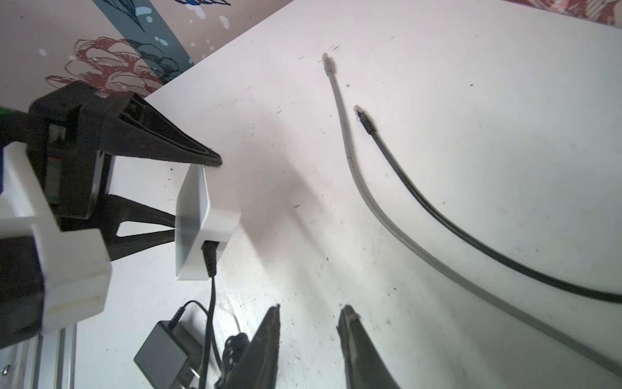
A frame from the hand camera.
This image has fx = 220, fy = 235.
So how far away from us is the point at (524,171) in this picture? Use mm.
approx. 209mm

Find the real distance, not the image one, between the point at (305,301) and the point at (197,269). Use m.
approx. 0.100m

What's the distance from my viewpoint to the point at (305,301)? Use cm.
approx. 20.5cm

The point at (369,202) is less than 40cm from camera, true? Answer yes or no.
yes

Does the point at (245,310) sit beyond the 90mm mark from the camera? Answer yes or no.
yes

